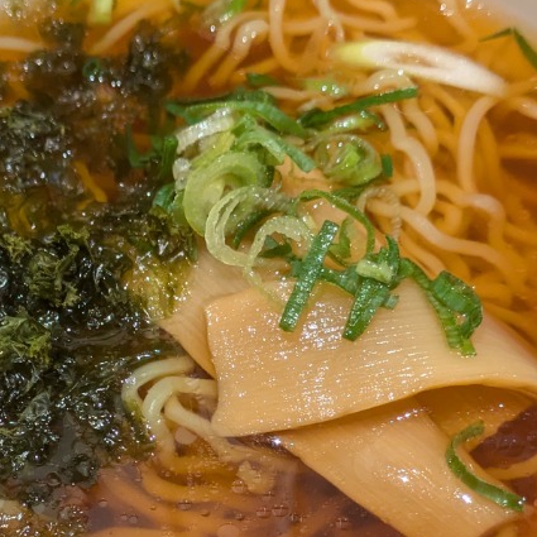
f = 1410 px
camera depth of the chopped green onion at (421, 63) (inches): 10.1
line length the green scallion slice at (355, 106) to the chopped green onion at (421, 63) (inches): 0.7
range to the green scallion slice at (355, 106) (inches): 9.8
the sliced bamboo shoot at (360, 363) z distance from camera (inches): 8.5
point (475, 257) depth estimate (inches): 9.5
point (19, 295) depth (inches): 9.0
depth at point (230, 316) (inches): 8.8
